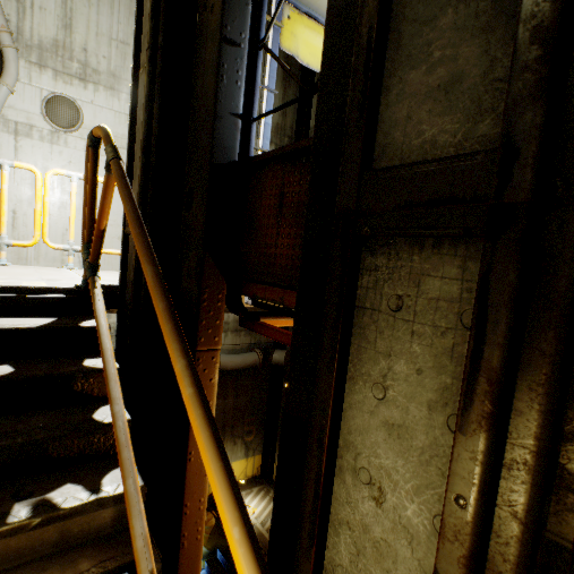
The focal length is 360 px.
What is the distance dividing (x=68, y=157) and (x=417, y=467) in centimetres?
960

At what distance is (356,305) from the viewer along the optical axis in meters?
1.25

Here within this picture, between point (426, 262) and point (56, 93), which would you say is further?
point (56, 93)

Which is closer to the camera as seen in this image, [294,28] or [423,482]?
[423,482]

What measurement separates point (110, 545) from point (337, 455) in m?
1.52

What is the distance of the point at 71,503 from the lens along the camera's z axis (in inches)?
72.9

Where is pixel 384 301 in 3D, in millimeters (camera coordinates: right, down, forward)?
(308, 49, 1164)

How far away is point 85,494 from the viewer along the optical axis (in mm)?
1931

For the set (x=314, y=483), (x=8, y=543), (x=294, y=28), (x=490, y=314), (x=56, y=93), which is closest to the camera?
(x=490, y=314)

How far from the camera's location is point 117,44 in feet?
28.1

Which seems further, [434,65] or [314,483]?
[314,483]

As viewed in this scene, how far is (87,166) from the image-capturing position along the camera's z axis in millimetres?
3183

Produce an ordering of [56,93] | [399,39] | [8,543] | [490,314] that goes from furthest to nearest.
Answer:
[56,93]
[8,543]
[399,39]
[490,314]

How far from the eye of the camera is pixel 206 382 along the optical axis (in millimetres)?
3131

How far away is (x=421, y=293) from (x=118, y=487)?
2008 millimetres

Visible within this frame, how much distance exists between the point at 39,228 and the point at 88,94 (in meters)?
5.27

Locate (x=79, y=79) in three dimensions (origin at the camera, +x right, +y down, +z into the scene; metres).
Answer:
(-4.72, -4.69, 8.17)

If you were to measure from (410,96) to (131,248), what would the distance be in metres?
3.08

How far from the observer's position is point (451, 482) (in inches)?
35.9

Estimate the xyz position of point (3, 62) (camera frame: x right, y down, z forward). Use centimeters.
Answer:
(-552, -435, 697)

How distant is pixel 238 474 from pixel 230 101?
12.2 metres

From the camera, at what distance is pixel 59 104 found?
7.94 meters

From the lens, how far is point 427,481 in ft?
3.36
